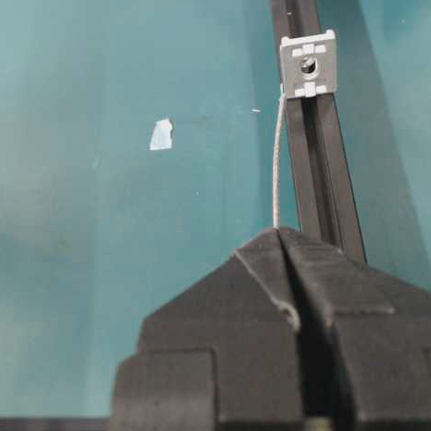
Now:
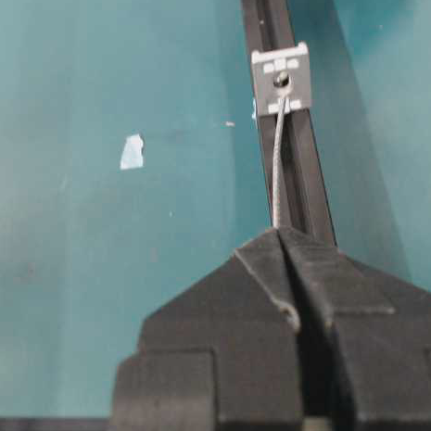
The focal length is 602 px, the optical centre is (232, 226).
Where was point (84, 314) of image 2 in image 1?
[114, 286]
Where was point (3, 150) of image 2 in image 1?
[37, 131]
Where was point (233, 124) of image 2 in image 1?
[259, 110]
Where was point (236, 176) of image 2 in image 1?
[261, 159]
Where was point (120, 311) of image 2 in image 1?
[147, 284]
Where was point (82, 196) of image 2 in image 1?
[113, 176]
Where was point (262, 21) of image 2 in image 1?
[290, 10]
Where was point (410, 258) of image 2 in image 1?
[428, 240]
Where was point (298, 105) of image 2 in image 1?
[324, 89]
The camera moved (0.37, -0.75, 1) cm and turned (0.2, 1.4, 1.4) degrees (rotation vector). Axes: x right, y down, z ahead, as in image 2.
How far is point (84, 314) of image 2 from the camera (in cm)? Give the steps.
Match in image 1: (114, 286)
Lens distortion: small
Corrected for the turn = (114, 286) rotated by (-0.2, -1.4, -1.4) degrees = (100, 291)
Disparity in y = 291 - 314 = -23 px
Pixels from centre = 291 - 226 = 65 px
Depth = (focal length * move down - pixels from centre * move ahead) / disparity = (602 * (-0.75) - 65 * 1) / (-23) = (-451.5 - 65) / (-23) = -516.5 / (-23) = 22.5 cm
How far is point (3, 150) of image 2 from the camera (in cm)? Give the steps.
Match in image 1: (37, 131)
Lens distortion: small
Corrected for the turn = (37, 131) rotated by (-0.2, -1.4, -1.4) degrees = (18, 137)
Disparity in x = 18 - 3 = 15 px
Pixels from centre = 18 - 232 = -214 px
Depth = (focal length * move right - pixels from centre * move ahead) / disparity = (602 * 0.37 - (-214) * 1) / 15 = (222.74 - (-214)) / 15 = 436.74 / 15 = 29.1 cm
